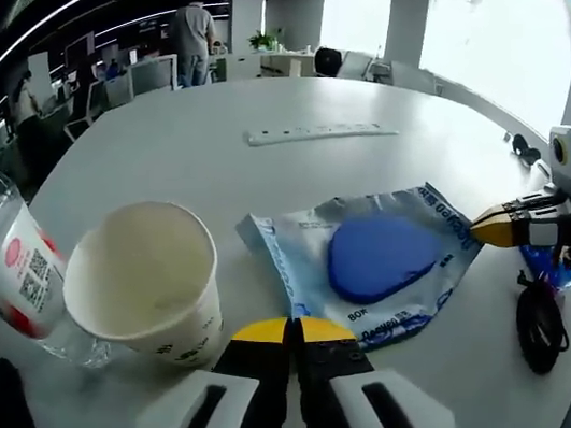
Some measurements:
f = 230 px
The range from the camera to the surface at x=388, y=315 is 13 cm.
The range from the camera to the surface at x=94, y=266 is 8 cm.
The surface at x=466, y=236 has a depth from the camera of 17 cm.
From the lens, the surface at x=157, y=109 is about 49 cm away.
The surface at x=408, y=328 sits 13 cm from the camera.
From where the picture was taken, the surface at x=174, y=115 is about 43 cm away.
